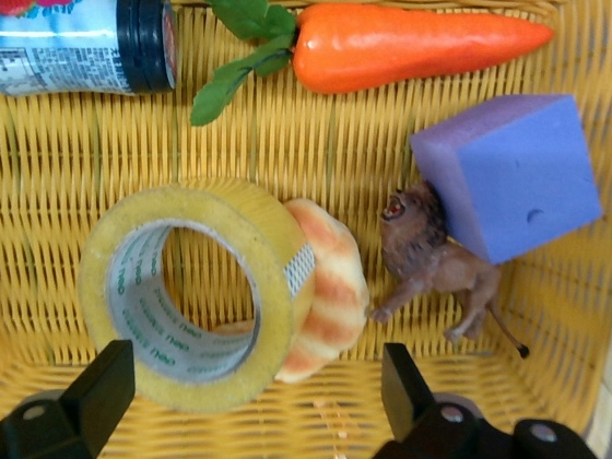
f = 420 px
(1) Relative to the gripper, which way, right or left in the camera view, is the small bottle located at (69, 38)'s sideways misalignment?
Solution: Left.
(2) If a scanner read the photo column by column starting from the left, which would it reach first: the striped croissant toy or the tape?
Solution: The tape.
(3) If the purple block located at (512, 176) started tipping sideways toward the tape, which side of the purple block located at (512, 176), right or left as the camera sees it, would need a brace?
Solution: Left.
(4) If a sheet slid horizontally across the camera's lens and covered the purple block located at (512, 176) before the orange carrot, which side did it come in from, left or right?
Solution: Right.
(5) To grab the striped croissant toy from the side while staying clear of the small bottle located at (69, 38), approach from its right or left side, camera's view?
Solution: Right.
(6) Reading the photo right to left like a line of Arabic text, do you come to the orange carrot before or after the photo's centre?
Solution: Before.
